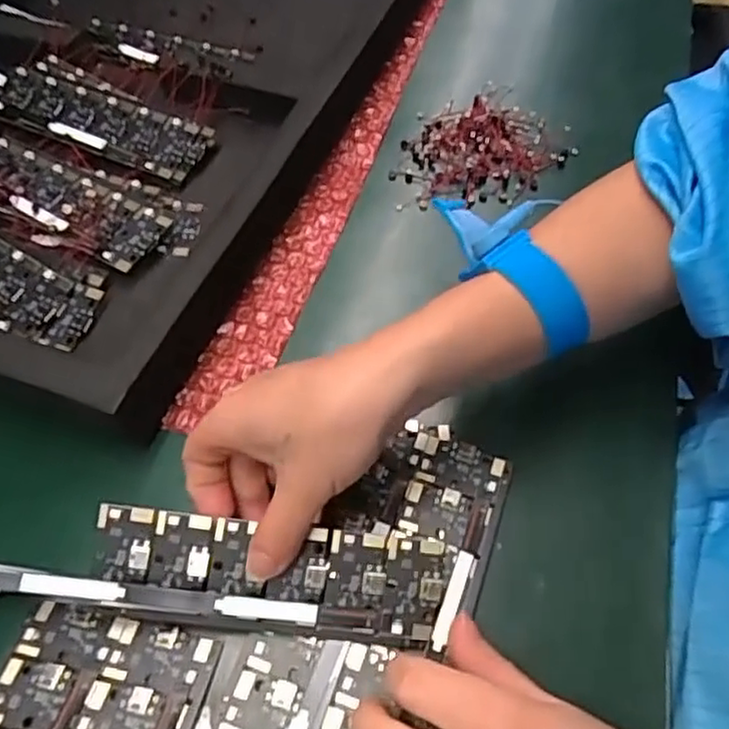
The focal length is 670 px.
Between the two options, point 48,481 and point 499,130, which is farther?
point 499,130

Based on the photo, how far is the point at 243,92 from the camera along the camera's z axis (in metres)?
0.39

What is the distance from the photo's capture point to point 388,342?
24.1 centimetres

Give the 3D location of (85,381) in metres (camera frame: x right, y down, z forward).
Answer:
(-0.117, 0.006, 0.296)

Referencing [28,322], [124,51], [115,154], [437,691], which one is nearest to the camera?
[437,691]

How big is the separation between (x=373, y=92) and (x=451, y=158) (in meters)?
0.08

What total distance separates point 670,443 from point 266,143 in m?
0.27

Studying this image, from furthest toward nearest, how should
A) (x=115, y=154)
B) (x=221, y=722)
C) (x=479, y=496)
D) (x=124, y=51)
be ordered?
(x=124, y=51)
(x=115, y=154)
(x=479, y=496)
(x=221, y=722)

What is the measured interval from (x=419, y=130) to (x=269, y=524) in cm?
26.8

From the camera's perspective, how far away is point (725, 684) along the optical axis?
225 mm

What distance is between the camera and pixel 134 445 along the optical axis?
0.32 metres

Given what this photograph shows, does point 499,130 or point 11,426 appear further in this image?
point 499,130

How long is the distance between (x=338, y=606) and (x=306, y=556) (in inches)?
0.87

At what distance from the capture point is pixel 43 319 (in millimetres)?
331

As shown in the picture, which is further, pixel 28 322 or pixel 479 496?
pixel 28 322

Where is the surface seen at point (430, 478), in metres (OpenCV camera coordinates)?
(0.030, 0.049, 0.298)

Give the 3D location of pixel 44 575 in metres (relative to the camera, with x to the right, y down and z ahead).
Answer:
(-0.118, 0.077, 0.269)

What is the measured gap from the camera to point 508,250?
0.25 metres

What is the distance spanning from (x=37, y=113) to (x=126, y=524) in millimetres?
265

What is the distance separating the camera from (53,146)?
0.39 m

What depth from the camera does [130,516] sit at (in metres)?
0.27

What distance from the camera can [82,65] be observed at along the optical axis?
0.41m

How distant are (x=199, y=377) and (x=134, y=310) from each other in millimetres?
45
